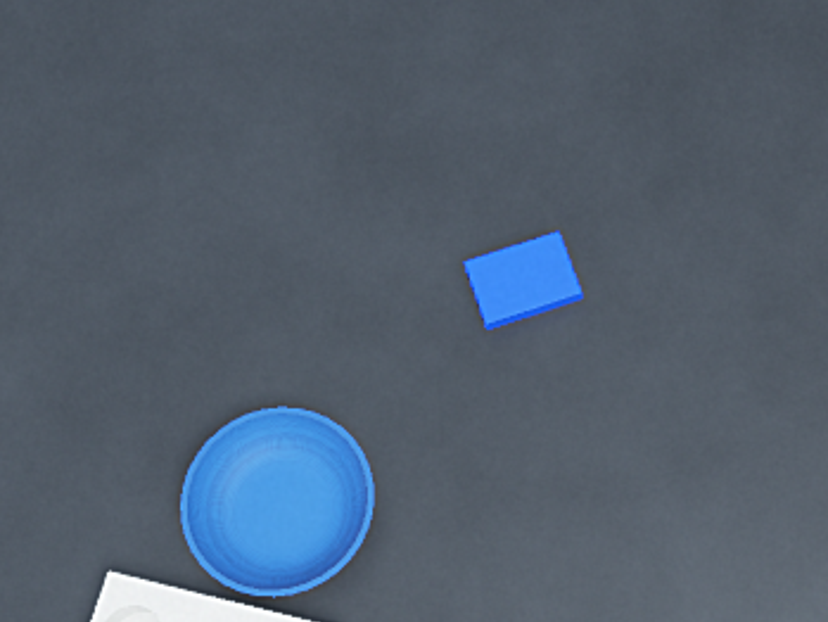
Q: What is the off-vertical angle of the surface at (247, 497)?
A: 89 degrees.
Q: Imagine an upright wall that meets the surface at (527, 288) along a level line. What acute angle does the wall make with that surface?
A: 90 degrees.
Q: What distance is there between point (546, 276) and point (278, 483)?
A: 16.9 cm.
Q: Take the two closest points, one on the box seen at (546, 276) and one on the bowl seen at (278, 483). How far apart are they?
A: 8.9 cm.
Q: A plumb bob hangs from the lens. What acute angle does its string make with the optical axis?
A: 21 degrees.
